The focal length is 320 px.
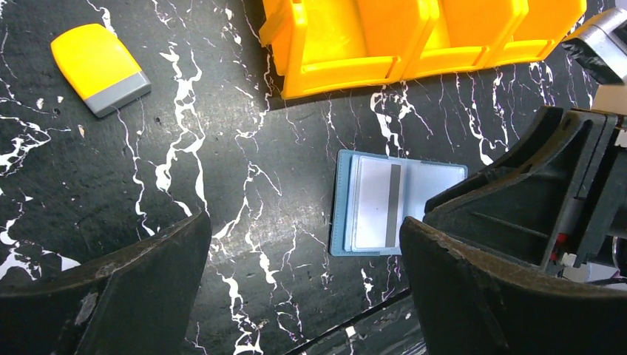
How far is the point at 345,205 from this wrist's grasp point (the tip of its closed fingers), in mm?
168

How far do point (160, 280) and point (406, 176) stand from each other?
281mm

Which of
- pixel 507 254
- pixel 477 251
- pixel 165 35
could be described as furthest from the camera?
pixel 165 35

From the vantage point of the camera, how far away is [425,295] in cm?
11.6

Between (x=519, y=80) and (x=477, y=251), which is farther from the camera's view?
(x=519, y=80)

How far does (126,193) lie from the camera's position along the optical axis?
0.238m

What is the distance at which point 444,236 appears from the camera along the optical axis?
4.42 inches

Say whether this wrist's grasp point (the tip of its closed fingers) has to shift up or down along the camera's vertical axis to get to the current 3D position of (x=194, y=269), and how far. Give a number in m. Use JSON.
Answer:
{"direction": "down", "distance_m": 0.018}

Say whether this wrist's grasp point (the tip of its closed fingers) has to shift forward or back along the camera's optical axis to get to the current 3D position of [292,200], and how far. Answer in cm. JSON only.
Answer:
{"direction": "forward", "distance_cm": 14.5}

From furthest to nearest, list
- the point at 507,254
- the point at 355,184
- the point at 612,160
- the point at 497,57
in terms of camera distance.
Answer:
the point at 497,57 > the point at 355,184 > the point at 507,254 > the point at 612,160

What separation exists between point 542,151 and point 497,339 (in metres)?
0.175

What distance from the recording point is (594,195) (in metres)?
0.186

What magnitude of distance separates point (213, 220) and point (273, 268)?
0.070 meters

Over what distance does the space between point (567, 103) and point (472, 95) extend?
21.0 centimetres

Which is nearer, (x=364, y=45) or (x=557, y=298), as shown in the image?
(x=557, y=298)

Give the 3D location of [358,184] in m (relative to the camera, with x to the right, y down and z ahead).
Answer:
(0.050, 0.004, 0.315)

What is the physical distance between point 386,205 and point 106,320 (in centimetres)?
28.2

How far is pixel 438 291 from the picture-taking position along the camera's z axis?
0.104m

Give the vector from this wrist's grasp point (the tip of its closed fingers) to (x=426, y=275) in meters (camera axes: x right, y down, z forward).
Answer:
(0.045, 0.016, -0.035)

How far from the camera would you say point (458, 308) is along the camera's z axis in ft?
0.296

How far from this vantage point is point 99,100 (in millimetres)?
212

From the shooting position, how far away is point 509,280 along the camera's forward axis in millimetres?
73

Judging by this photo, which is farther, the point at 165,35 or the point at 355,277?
the point at 355,277

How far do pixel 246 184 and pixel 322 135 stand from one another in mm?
87

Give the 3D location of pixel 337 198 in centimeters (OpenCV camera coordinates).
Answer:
(2.9, 1.7, 30.9)

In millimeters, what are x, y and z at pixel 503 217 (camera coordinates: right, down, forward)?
(134, 25, 217)

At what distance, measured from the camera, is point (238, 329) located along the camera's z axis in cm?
27.5
